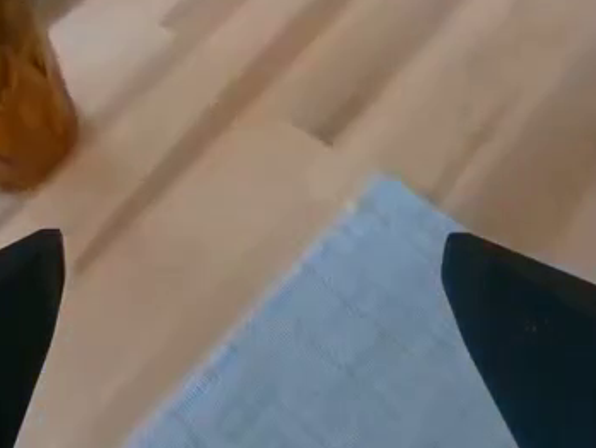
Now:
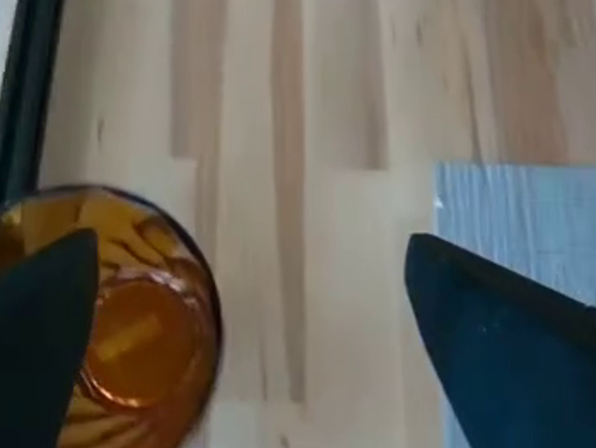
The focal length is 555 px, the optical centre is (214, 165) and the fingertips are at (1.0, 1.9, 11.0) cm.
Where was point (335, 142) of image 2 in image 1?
[304, 97]
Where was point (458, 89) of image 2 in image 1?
[473, 126]
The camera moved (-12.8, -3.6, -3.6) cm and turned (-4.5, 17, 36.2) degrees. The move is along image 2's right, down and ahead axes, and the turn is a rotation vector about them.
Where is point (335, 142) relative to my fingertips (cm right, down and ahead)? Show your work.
In image 1: (304, 97)
Lens distortion: small
With the camera's turn undone = (304, 97) rotated by (4.5, -17, -36.2) degrees = (76, 64)
Parallax in x = 76 - 335 = -259 px
Pixels from centre = 76 - 214 = -138 px
Depth = (focal length * move right - pixels from centre * move ahead) / parallax = (555 * (-12.8) - (-138) * (-3.6)) / (-259) = (-7104 - 496.8) / (-259) = -7600.8 / (-259) = 29.3 cm
Right of the camera = (x - centre x) * depth / focal length = (335 - 214) * 29.3 / 555 = 6.4 cm
Down from the camera = (y - centre y) * depth / focal length = (142 - 165) * 29.3 / 555 = -1.2 cm
Offset = (right, down, depth) - fingertips = (6.4, -1.2, 29.3) - (1.0, 1.9, 11.0) = (5.4, -3.1, 18.3) cm
Is that point where the fingertips would close? no
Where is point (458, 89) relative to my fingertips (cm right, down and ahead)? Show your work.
In image 1: (473, 126)
Lens distortion: small
With the camera's turn undone = (473, 126) rotated by (4.5, -17, -36.2) degrees = (225, 0)
Parallax in x = 225 - 458 = -233 px
Pixels from centre = 225 - 214 = 11 px
Depth = (focal length * move right - pixels from centre * move ahead) / parallax = (555 * (-12.8) - 11 * (-3.6)) / (-233) = (-7104 - (-39.6)) / (-233) = -7064.4 / (-233) = 30.3 cm
Right of the camera = (x - centre x) * depth / focal length = (458 - 214) * 30.3 / 555 = 13.3 cm
Down from the camera = (y - centre y) * depth / focal length = (89 - 165) * 30.3 / 555 = -4.1 cm
Offset = (right, down, depth) - fingertips = (13.3, -4.1, 30.3) - (1.0, 1.9, 11.0) = (12.3, -6.0, 19.3) cm
Is that point where the fingertips would close? no
